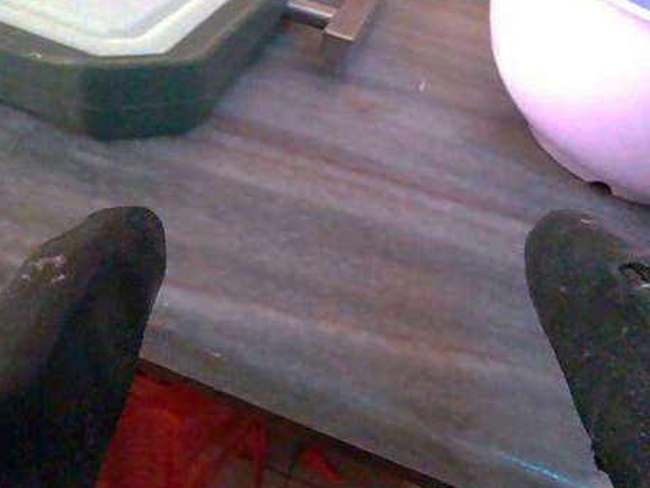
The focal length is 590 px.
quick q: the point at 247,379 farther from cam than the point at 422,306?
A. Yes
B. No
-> B. No
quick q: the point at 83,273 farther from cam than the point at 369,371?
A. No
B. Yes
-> A. No
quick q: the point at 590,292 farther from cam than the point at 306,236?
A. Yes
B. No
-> B. No
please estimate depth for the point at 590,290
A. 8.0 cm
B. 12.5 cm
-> A. 8.0 cm
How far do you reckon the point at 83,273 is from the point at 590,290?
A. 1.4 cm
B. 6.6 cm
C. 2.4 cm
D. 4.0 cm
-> B. 6.6 cm
